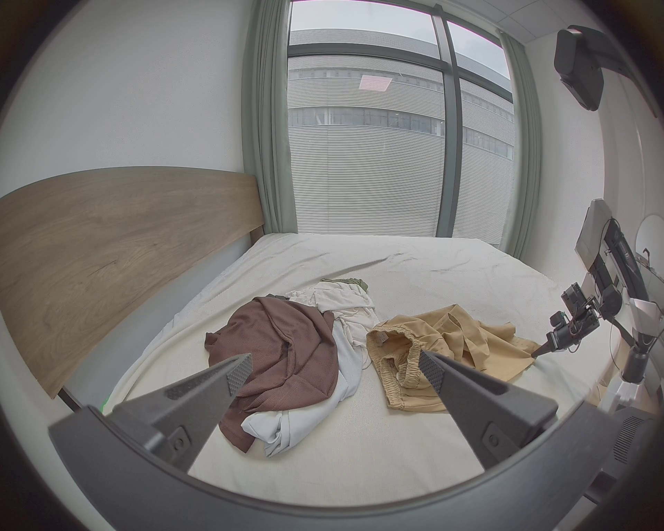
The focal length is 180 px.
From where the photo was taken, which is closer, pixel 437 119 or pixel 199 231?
pixel 199 231

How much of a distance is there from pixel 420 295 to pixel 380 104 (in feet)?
5.058

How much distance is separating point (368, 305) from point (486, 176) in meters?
1.787

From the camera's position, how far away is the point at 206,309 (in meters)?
0.500

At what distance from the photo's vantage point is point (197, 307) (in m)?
0.507

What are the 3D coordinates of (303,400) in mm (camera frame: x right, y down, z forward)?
(-46, 220, 245)

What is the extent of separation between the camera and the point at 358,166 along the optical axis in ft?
4.440

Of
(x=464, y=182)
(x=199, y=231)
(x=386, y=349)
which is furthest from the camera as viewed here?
(x=464, y=182)

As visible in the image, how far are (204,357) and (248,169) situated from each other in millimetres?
1310

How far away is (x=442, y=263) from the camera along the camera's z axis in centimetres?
87.4

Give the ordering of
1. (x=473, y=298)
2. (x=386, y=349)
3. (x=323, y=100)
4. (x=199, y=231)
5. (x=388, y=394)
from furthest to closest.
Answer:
(x=323, y=100)
(x=199, y=231)
(x=473, y=298)
(x=386, y=349)
(x=388, y=394)

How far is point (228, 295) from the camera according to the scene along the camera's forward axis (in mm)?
587

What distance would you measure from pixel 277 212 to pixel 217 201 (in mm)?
585

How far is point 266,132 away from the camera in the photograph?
1.051m

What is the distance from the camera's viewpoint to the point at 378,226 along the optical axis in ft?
5.038

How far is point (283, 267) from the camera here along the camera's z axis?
2.691 feet

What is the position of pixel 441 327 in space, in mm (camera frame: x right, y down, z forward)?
(252, 143, 358)

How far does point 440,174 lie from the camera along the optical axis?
1376 millimetres

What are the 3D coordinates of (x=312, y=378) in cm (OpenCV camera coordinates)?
(-3.6, 20.8, 29.5)

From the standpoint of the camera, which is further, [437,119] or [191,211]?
[437,119]

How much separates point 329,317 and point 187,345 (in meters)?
0.391

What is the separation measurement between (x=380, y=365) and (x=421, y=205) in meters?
1.542
